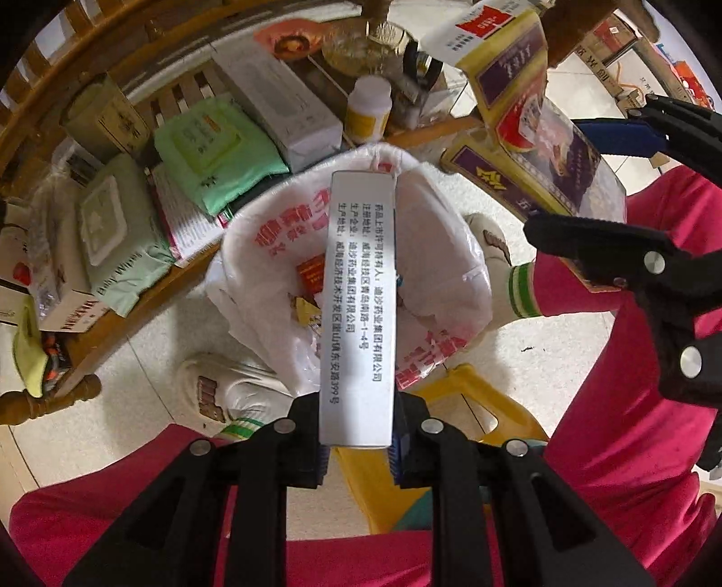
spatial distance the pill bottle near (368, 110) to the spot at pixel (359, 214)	24.3 centimeters
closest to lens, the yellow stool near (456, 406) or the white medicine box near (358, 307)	The white medicine box
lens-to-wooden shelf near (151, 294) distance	26.0 centimeters
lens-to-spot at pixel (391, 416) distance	6.7 centimeters
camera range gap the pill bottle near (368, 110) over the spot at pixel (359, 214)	16.5 centimeters
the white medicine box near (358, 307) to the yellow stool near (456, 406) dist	43.8 centimeters
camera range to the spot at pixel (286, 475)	6.2 centimeters
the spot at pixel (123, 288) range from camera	21.8 centimeters
